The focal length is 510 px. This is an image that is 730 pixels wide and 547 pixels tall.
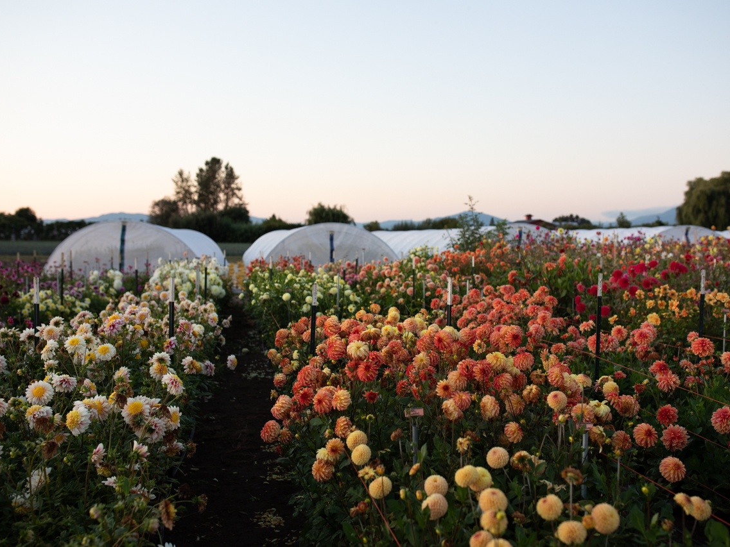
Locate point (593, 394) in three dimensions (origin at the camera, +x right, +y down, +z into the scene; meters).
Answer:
(1.36, 0.72, 2.98)

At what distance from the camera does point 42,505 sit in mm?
2022

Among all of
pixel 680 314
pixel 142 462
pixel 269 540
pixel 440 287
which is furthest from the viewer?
pixel 440 287

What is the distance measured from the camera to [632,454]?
2262 millimetres

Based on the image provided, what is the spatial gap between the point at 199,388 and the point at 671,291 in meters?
4.36

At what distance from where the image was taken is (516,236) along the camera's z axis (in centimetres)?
1432

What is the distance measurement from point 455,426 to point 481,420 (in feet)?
0.47

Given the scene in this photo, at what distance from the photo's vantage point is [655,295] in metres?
5.27

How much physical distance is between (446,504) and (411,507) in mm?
347

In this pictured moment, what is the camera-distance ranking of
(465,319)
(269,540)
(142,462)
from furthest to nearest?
(465,319)
(269,540)
(142,462)

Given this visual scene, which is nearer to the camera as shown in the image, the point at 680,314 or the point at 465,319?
the point at 465,319

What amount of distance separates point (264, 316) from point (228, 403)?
7.38 feet

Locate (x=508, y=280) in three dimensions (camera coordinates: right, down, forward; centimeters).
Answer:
(192, 9, 671)

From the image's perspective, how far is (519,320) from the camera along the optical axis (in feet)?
13.2

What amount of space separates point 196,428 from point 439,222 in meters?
31.5

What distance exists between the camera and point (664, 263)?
7379 mm

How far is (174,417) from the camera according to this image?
2343 mm

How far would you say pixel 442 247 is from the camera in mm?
16506

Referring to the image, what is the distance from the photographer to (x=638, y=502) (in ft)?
6.71

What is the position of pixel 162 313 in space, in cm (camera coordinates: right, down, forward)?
(-202, 40, 512)

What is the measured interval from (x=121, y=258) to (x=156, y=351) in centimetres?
1195

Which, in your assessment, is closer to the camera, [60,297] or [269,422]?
[269,422]
